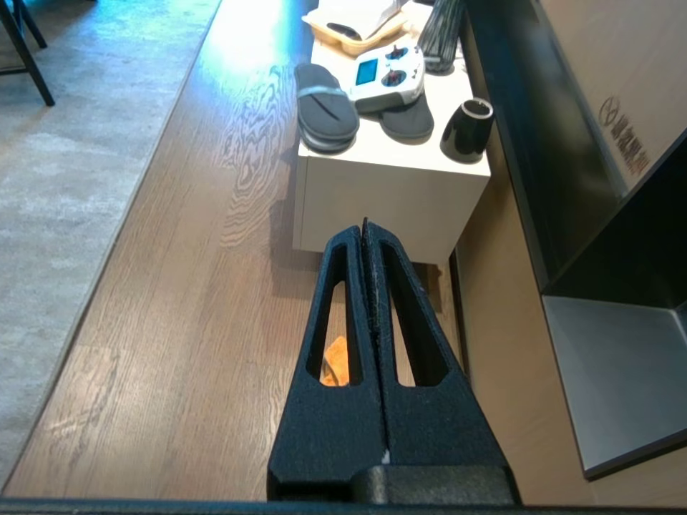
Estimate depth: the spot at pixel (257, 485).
90.0 cm.
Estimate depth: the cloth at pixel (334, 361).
104.8 cm.
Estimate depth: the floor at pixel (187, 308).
109.0 cm.
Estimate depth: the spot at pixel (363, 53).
109.3 cm.
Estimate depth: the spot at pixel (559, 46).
80.8 cm.
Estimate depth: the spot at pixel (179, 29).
181.7 cm.
